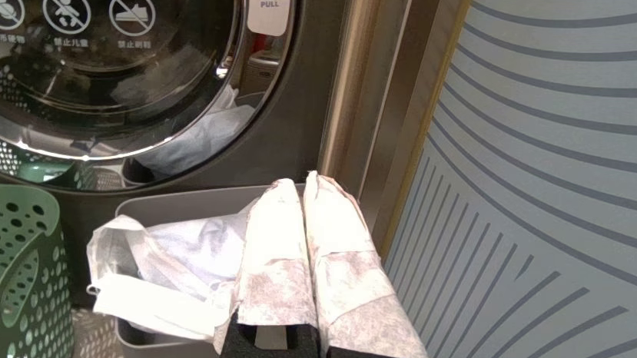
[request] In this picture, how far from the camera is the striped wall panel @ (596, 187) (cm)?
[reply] 20.7 cm or so.
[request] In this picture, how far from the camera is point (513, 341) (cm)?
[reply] 23.7 cm or so.
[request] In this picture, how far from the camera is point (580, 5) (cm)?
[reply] 21.4 cm or so.
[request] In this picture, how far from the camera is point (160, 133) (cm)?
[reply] 67.3 cm or so.
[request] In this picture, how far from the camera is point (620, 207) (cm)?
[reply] 19.9 cm or so.
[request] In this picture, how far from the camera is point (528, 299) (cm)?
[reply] 22.9 cm or so.
